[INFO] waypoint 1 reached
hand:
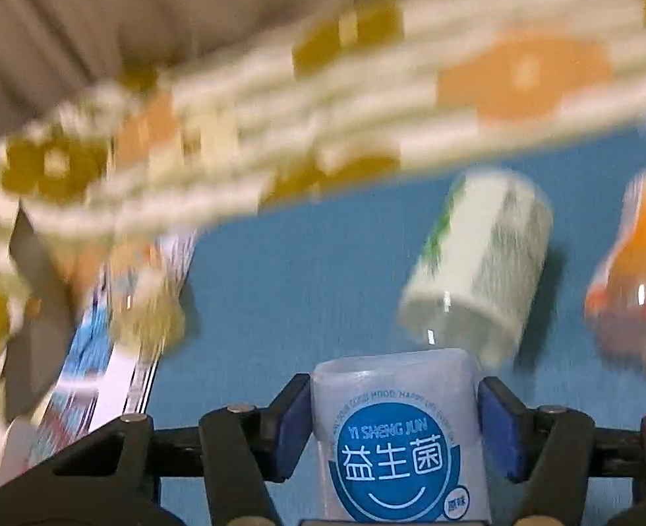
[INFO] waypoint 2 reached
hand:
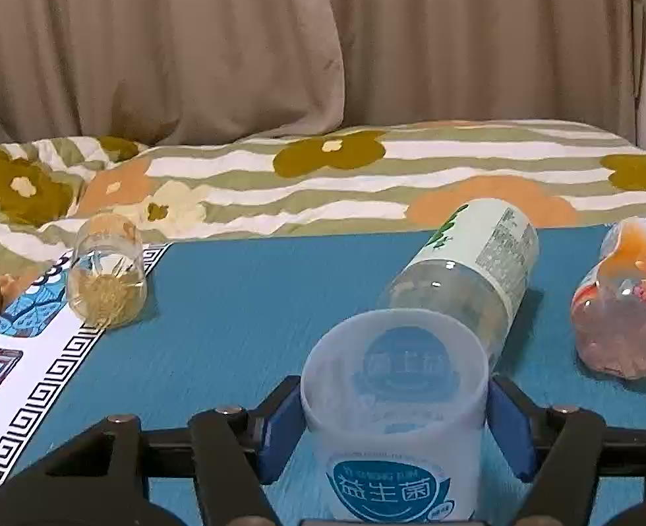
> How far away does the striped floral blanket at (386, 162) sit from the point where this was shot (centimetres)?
It's 102 centimetres away.
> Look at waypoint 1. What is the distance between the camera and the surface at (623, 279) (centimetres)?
Maybe 18 centimetres.
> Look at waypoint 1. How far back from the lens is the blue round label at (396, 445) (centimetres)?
Approximately 12 centimetres.
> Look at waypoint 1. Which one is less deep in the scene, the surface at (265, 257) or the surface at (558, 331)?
The surface at (558, 331) sits closer.
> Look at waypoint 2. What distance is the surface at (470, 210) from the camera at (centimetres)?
I'd estimate 27 centimetres.
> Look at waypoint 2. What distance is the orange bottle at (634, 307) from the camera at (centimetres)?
Around 19 centimetres.
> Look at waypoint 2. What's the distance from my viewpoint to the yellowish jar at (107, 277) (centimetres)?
32 centimetres from the camera.
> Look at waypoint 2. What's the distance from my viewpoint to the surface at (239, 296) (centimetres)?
About 34 centimetres.
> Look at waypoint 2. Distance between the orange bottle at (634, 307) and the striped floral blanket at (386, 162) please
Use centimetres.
Estimated: 86 centimetres.
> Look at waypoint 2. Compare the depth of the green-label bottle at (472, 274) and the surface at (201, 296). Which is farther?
The surface at (201, 296), it's more distant.
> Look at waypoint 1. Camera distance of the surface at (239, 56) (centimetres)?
118 centimetres from the camera.
